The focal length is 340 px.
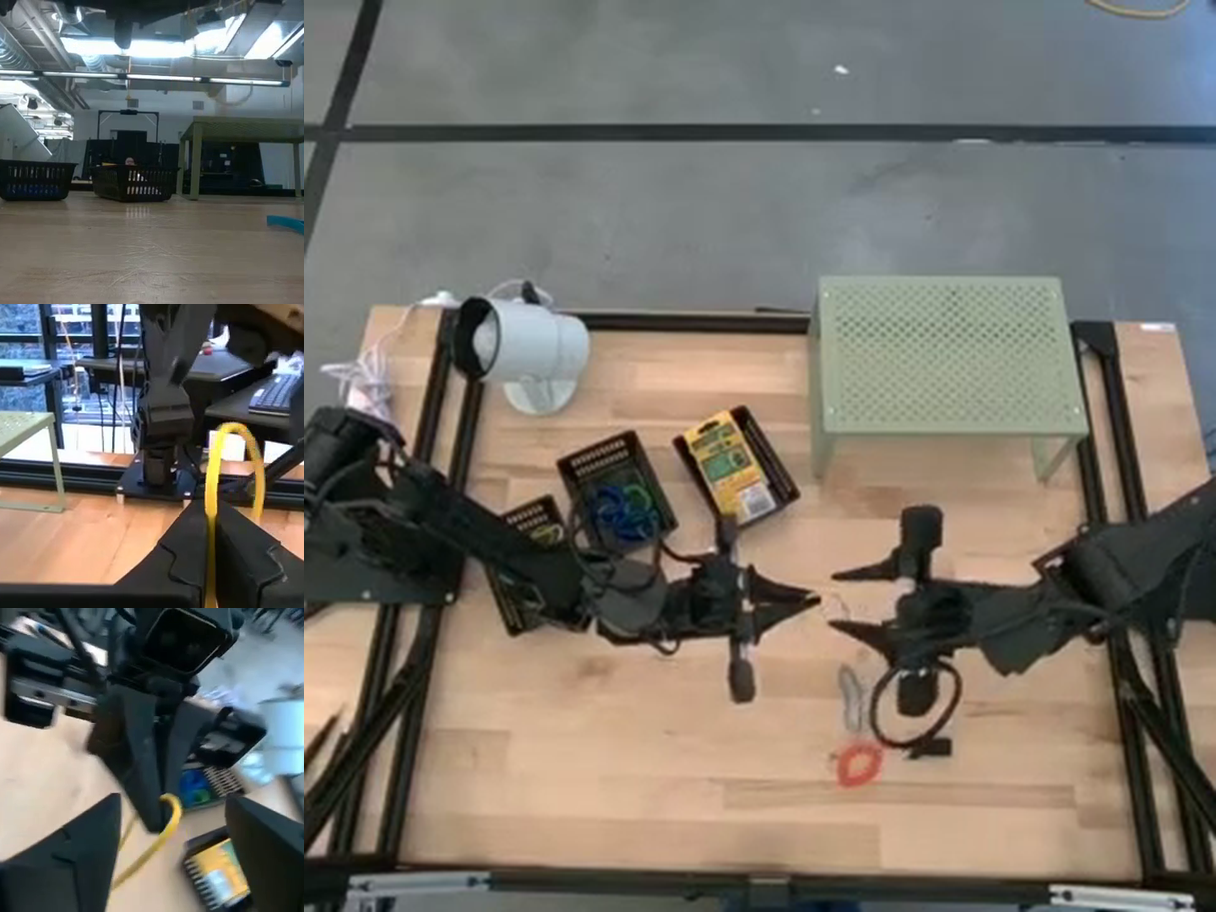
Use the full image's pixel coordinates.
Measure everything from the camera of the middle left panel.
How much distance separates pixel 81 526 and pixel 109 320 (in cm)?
71.4

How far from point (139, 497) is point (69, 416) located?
8.144ft

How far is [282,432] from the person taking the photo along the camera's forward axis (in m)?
0.723

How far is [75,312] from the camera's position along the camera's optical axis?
3.211 meters

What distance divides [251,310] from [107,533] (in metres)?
0.377

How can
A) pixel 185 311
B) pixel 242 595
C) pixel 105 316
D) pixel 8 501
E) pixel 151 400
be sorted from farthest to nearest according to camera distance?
pixel 105 316 → pixel 8 501 → pixel 151 400 → pixel 185 311 → pixel 242 595

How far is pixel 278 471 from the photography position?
0.502 meters

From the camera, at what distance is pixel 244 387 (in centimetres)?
93.8

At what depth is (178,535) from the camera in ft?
0.259

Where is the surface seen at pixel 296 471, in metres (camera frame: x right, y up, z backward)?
(0.274, -0.030, -0.633)

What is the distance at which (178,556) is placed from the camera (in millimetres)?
68

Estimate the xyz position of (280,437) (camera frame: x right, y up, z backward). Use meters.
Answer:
(0.279, 0.041, -0.730)

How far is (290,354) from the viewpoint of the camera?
0.175 metres

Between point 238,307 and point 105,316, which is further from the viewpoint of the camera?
point 105,316

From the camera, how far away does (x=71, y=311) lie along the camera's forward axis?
320.7 centimetres

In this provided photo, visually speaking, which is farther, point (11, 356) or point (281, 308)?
point (11, 356)

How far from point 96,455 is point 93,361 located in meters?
0.395
